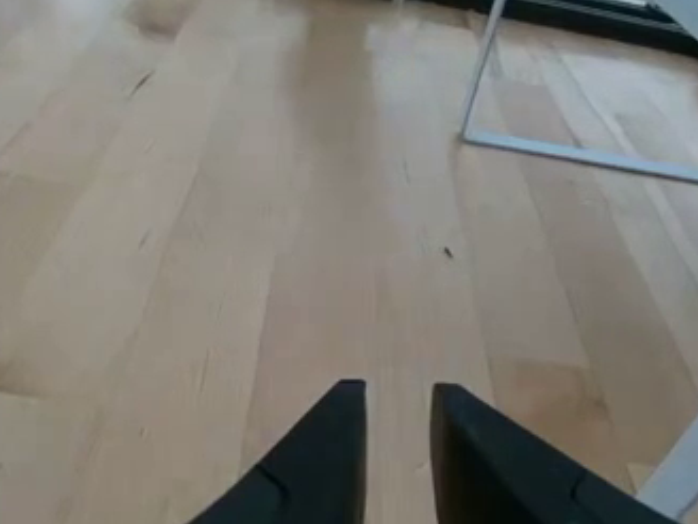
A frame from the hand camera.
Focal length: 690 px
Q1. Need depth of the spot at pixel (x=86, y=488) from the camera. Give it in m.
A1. 0.205 meters

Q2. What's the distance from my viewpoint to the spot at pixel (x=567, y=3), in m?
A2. 0.696 meters

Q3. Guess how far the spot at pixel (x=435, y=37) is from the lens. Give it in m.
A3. 0.593 meters

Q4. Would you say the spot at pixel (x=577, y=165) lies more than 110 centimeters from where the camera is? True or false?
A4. false

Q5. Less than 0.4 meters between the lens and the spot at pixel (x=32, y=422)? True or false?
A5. true

